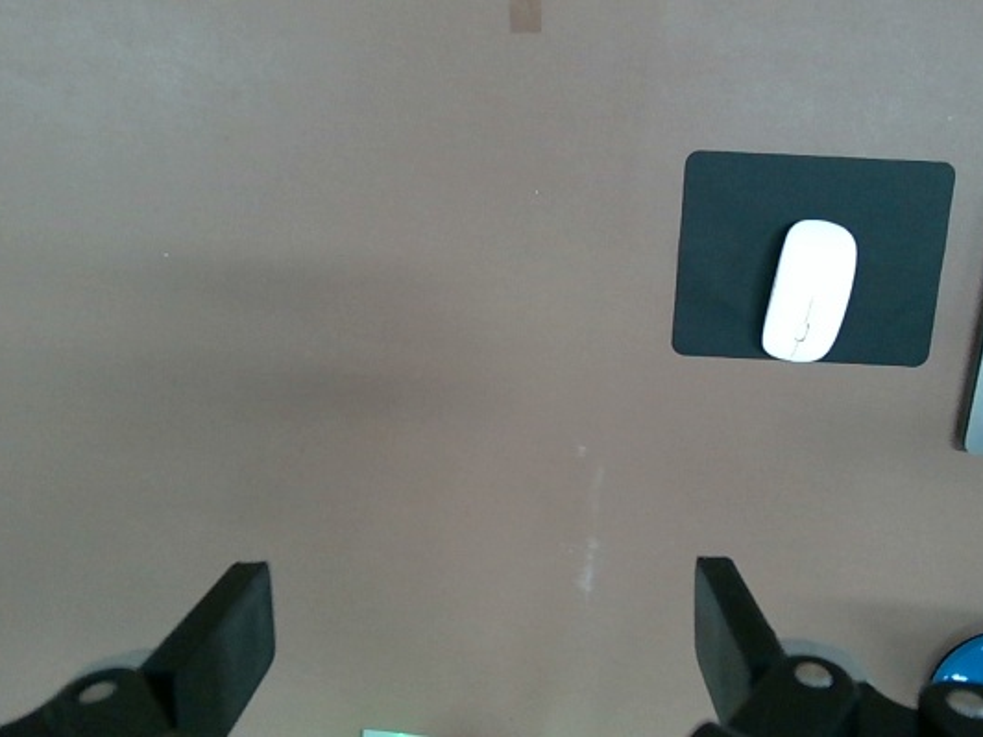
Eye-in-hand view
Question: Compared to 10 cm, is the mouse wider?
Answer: nope

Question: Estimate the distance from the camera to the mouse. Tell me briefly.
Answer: Approximately 54.6 cm.

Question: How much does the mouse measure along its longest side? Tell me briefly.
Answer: 11.0 cm or so.

